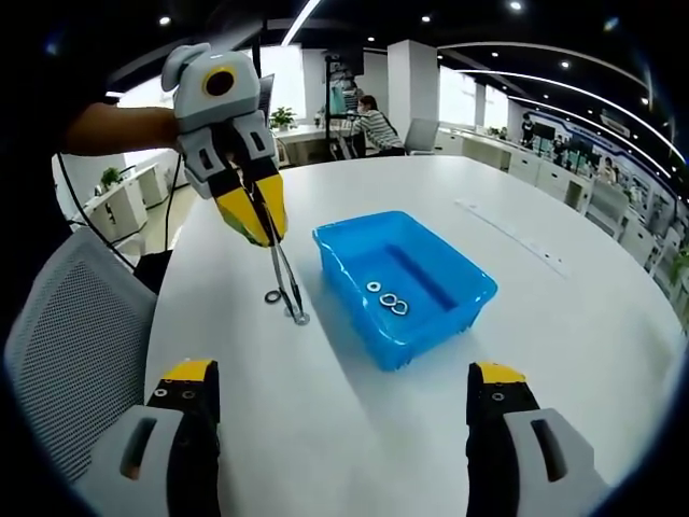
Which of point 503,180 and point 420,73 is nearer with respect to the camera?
point 503,180

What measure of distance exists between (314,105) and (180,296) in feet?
14.525

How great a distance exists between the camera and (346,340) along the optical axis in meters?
0.197

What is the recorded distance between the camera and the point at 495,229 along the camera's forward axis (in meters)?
0.357

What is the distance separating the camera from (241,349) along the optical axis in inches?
7.33

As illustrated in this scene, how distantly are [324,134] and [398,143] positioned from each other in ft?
2.401

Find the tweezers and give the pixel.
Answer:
[278, 260]

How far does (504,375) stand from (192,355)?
248 mm

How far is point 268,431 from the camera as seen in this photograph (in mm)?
127

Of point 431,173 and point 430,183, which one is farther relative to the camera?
point 431,173

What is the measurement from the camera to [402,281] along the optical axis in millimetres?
254

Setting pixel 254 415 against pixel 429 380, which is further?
pixel 429 380

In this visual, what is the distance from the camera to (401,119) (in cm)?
349.1

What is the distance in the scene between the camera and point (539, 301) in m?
0.214

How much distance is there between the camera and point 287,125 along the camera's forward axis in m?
2.583

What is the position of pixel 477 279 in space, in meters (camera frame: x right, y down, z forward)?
(0.124, 0.015, 0.189)

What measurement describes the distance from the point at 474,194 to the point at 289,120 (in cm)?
296.1

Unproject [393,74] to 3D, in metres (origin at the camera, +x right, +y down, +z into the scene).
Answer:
(0.884, -3.519, 3.101)
